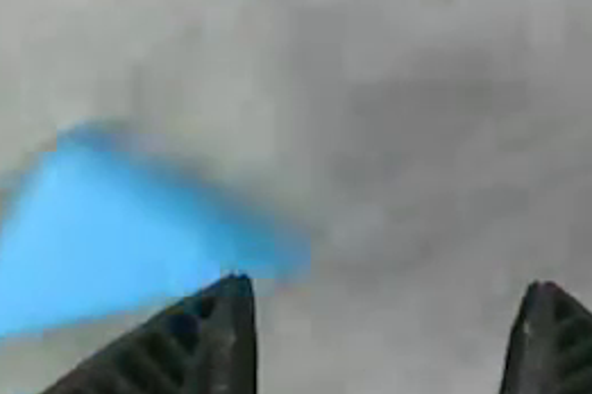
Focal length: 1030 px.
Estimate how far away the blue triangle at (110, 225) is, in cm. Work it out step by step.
Physical span ~ 2.6 cm
Edge pixels: (88, 126), (130, 311)
Span in the image = sqrt((130 - 88)**2 + (311 - 126)**2) = 190 px
Depth = focal length * physical span / span in the image = 1030 * 2.6 / 190 = 14.1 cm
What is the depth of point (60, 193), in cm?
13.7
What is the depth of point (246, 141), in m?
0.141
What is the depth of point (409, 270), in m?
0.144
